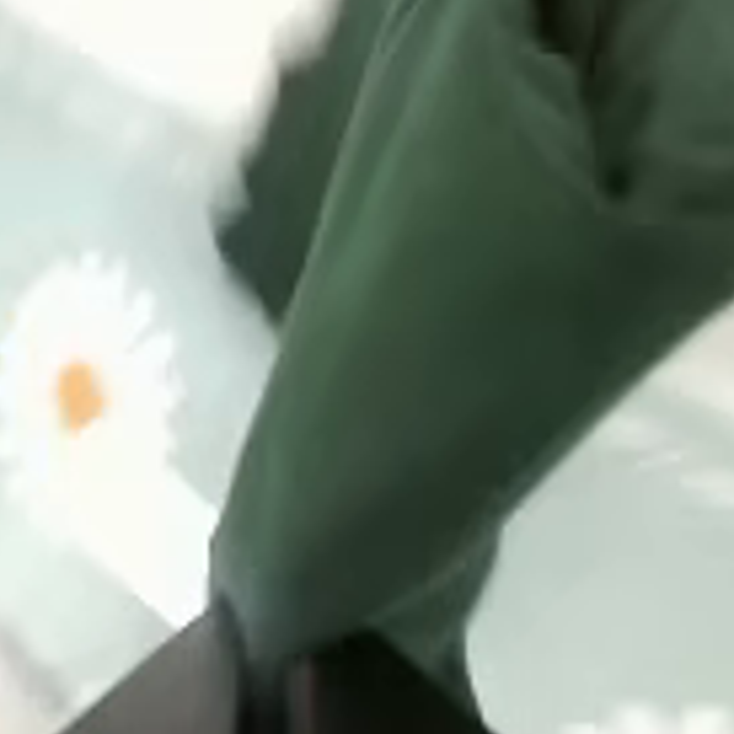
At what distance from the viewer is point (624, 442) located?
1.246 ft

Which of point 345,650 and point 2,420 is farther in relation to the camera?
point 2,420

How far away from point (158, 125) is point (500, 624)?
24.0 centimetres

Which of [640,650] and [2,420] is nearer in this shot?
[640,650]

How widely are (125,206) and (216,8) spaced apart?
0.094 m

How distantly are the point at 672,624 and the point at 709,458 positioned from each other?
53 millimetres

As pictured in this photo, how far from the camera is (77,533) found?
55.0 centimetres

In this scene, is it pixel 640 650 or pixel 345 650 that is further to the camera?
pixel 640 650

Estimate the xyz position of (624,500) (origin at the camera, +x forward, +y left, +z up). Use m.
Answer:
(0.382, -0.078, -0.041)

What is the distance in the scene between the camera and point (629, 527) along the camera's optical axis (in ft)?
1.250

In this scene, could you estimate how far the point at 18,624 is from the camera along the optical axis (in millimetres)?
584

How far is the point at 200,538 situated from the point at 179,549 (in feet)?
0.049

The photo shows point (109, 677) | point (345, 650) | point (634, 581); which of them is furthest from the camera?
point (109, 677)

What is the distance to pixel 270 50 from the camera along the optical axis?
455 mm

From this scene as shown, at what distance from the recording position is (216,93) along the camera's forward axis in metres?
0.474

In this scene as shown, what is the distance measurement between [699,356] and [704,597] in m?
0.071

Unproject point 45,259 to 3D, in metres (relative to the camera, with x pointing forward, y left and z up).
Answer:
(0.550, 0.146, 0.049)

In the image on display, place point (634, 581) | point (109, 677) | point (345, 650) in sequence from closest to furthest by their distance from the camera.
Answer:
point (345, 650) < point (634, 581) < point (109, 677)

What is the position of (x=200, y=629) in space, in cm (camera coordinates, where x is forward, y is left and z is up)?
(17.0, 2.3, -3.7)

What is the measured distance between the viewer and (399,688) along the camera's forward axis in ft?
0.493

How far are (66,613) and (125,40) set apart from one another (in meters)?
0.259

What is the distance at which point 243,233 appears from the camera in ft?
1.534

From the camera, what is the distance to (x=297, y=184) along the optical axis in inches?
17.68
